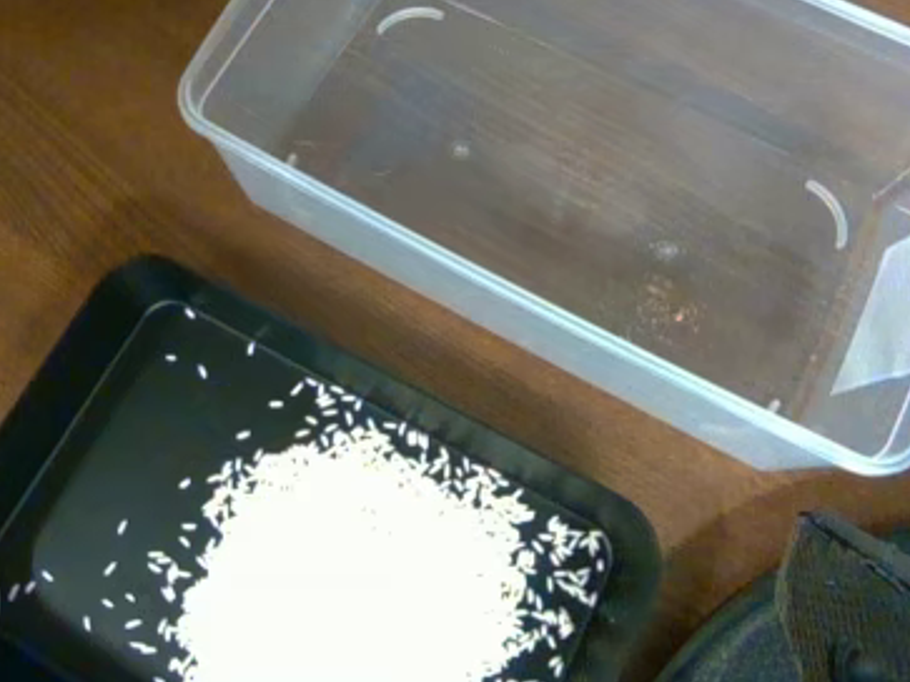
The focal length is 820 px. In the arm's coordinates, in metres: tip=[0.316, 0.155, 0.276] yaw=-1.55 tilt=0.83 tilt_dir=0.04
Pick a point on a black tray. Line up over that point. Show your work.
Black tray: at (121, 424)
Where the gripper would land: (406, 587)
Gap right in the picture ~ -0.136 m
Gap up in the picture ~ 0.071 m
Picture right, in the arm's axes = (cos(yaw), sin(yaw)) = (cos(-1.55), sin(-1.55)) = (0.021, -1.000)
Picture up, in the arm's axes = (-sin(yaw), cos(yaw)) = (1.000, 0.021)
Move = gap right * picture right + gap up * picture up = -0.136 * (0.021, -1.000) + 0.071 * (1.000, 0.021) = (0.068, 0.137) m
Target = tip + move = (0.316, 0.155) + (0.068, 0.137) = (0.384, 0.292) m
Length of the move = sqrt(0.068**2 + 0.137**2) = 0.153 m
Lined up before moving (within 0.02 m)? 0.153 >= 0.02, so no
